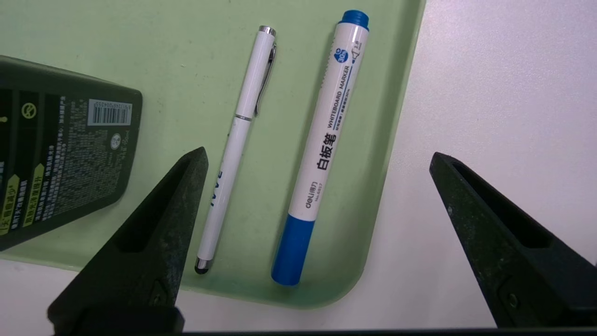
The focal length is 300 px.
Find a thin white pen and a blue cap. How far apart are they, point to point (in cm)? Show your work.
Thin white pen: at (243, 126), depth ≈ 15.5 cm
Blue cap: at (294, 250), depth ≈ 15.8 cm
Offset across the image ≈ 7.0 cm
Depth offset = 15.8 - 15.5 = 0.3 cm
Distance = √(offset across the image² + depth offset²) = √(7.0² + 0.3²) = 7.0 cm
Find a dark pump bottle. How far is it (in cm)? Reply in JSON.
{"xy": [60, 154], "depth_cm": 11.0}
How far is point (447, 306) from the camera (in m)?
0.180
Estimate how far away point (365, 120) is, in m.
0.162
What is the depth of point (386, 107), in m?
0.159
